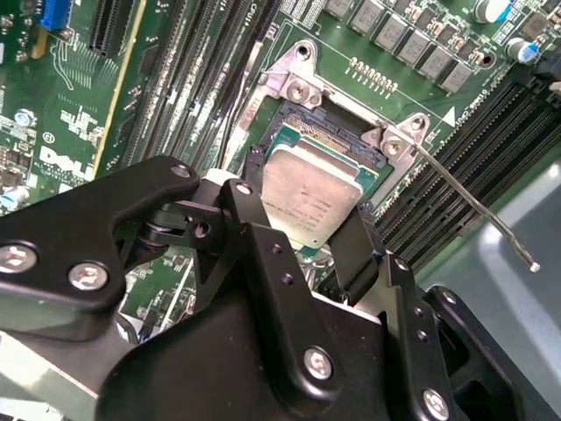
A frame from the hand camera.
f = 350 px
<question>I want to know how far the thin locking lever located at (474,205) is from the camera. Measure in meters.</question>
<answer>0.108</answer>
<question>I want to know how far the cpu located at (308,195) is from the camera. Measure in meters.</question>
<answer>0.147</answer>
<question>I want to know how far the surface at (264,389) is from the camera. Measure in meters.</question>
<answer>0.061</answer>
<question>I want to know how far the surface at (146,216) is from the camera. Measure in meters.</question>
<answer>0.094</answer>
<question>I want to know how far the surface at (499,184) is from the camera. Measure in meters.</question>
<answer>0.154</answer>
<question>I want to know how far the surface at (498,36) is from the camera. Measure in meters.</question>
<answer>0.126</answer>
